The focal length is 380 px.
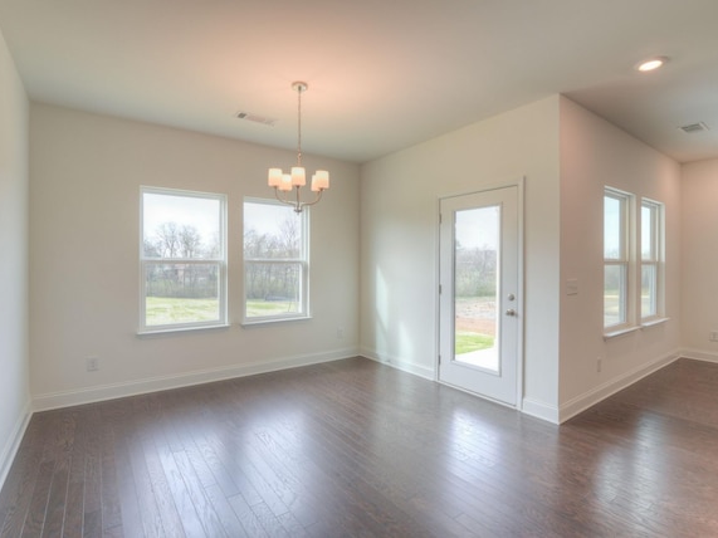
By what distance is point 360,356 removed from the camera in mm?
5617

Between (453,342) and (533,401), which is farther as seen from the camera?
(453,342)

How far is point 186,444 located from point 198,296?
1882 mm

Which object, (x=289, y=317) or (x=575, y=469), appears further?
(x=289, y=317)

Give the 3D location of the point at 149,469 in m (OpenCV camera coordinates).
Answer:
(-1.41, 1.34, 2.49)

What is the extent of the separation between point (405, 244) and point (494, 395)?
206cm

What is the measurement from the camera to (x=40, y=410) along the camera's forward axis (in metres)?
3.39

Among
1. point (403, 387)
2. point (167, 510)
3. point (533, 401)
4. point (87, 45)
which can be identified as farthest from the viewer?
point (403, 387)

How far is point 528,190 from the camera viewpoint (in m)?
3.58

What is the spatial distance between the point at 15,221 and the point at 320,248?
321cm

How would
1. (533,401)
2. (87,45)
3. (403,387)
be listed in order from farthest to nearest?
1. (403,387)
2. (533,401)
3. (87,45)

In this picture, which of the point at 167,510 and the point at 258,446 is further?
the point at 258,446

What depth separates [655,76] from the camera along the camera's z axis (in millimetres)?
3028

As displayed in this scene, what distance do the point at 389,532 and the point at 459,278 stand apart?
2.80 metres

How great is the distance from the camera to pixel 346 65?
9.28 feet

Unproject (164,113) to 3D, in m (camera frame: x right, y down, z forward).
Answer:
(-1.94, -1.54, 3.70)

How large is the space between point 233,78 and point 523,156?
2655mm

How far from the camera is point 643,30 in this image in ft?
7.99

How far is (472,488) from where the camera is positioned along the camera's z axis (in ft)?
7.73

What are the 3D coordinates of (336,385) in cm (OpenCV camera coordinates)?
(-26, 132, 429)

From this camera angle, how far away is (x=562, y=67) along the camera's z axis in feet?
9.48

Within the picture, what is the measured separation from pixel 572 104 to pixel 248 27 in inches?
112

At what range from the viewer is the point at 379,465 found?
8.56 ft
